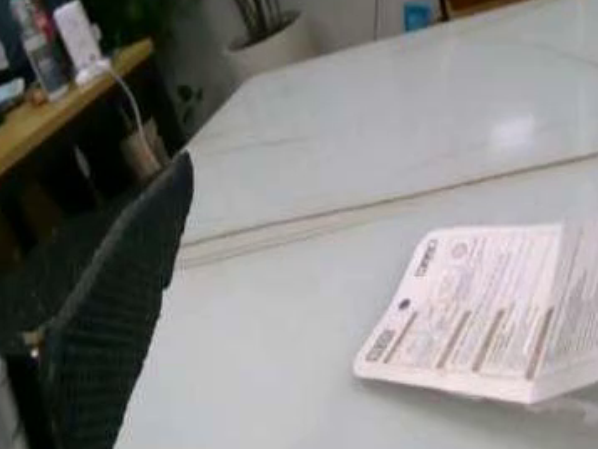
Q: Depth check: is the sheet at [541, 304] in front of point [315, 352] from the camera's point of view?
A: yes
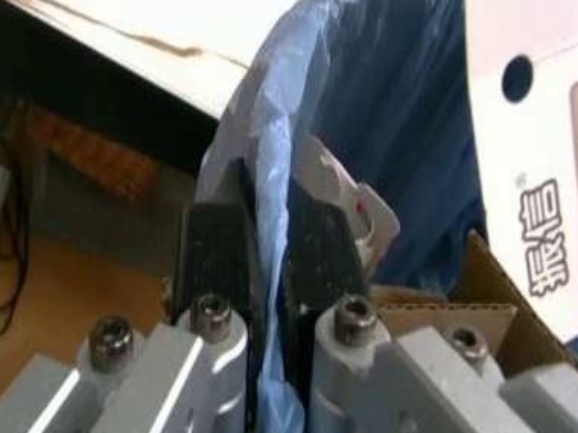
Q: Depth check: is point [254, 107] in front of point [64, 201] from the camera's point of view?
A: yes
